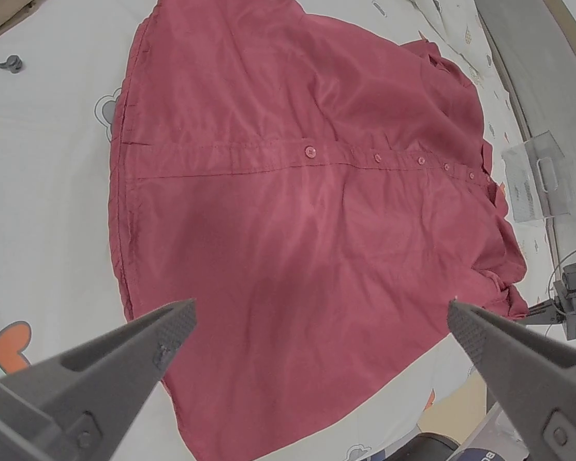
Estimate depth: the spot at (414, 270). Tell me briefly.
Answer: Approximately 31.0 cm.
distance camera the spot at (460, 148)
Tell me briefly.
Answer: About 37.7 cm.
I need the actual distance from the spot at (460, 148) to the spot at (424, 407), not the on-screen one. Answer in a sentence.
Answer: That's roughly 39.6 cm.
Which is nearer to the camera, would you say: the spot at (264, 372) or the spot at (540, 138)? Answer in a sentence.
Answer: The spot at (264, 372) is the nearer one.
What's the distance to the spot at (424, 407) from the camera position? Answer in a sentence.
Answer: It's roughly 30.5 cm from the lens.
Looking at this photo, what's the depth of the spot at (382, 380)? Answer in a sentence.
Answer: It's roughly 24.0 cm from the lens.
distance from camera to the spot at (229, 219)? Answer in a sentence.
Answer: I'd estimate 21.5 cm.
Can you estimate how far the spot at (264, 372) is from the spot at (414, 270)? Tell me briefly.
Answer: Around 21.0 cm.
